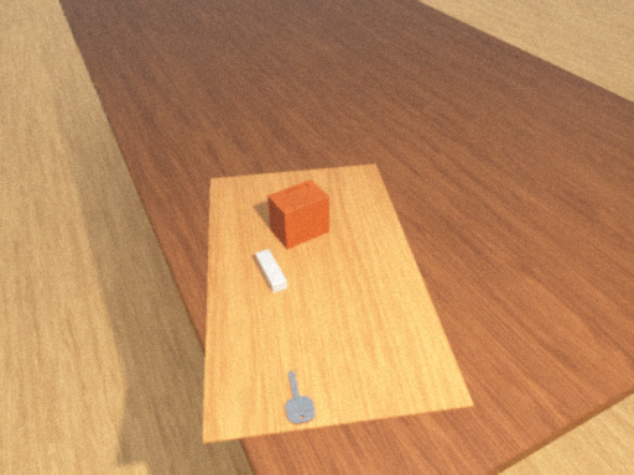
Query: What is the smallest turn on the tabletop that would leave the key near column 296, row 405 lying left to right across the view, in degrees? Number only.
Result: 77
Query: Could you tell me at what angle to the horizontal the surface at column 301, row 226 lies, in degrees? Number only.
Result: 90
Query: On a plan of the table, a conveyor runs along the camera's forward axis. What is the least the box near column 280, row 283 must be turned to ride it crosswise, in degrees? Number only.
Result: 65
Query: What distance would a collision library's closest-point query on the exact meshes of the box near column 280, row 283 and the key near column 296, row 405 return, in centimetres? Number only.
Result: 11.3
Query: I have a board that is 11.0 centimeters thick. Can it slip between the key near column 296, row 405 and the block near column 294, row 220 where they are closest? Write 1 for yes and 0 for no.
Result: 1
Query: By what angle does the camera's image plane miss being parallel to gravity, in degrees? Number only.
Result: 42
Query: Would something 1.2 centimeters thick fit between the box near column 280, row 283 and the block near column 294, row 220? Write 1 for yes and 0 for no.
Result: 1
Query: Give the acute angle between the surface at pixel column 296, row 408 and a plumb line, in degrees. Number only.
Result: 89
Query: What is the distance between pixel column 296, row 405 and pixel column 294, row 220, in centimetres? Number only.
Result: 23.7
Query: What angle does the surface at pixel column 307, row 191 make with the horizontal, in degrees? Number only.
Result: 3
